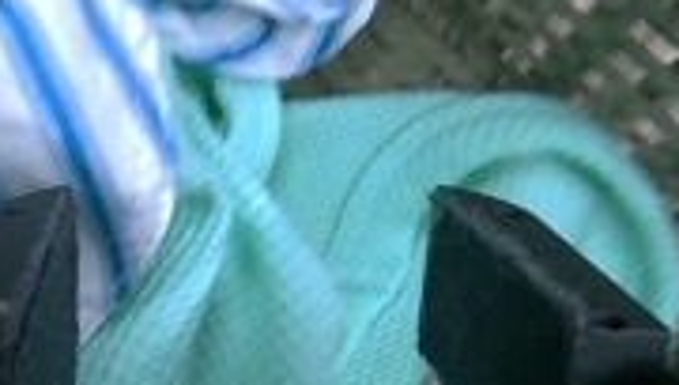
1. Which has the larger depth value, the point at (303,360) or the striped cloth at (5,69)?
point at (303,360)
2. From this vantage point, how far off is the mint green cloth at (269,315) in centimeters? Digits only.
12.9
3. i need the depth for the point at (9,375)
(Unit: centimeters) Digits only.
6.8
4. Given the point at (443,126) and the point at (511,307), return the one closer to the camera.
point at (511,307)
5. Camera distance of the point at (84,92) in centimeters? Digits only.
10.8
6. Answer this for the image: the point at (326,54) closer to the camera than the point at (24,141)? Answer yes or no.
no
